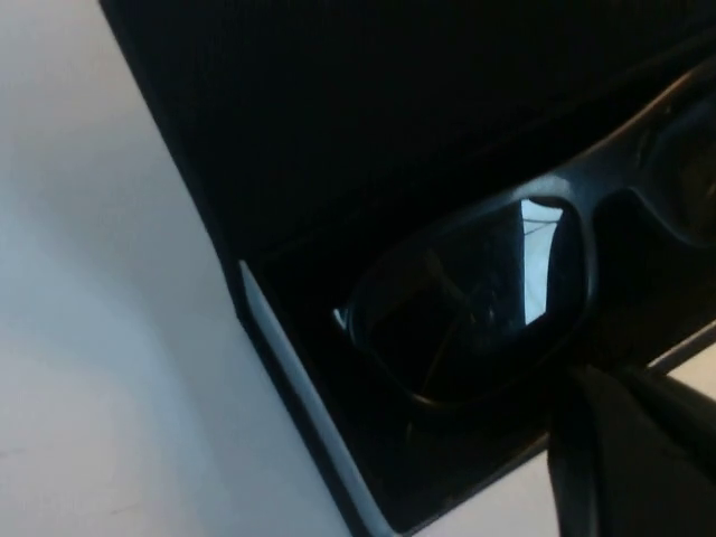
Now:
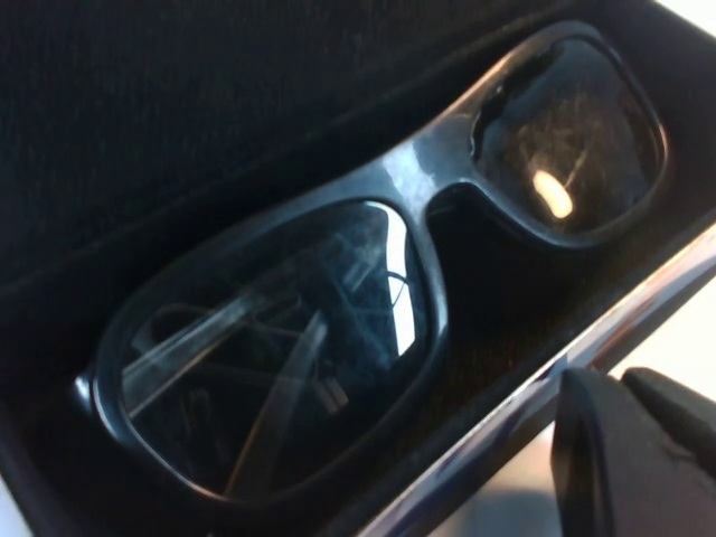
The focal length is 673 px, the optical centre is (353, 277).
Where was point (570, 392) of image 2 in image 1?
on the gripper
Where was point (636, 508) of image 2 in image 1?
on the gripper
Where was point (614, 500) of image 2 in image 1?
on the gripper
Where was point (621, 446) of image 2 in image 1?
on the gripper
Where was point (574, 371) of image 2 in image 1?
on the gripper
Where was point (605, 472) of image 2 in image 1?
on the gripper
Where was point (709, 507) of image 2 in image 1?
on the gripper
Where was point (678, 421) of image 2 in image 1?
on the gripper
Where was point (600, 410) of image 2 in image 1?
on the gripper
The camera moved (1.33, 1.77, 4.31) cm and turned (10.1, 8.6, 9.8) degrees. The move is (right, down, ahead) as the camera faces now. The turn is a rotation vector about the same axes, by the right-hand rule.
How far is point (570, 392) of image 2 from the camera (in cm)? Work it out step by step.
Match in image 1: it moves with the camera, so can't triangulate
Estimated depth ~ 10.7 cm
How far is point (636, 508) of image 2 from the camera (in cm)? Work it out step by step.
Match in image 1: it moves with the camera, so can't triangulate
Estimated depth ~ 7.2 cm
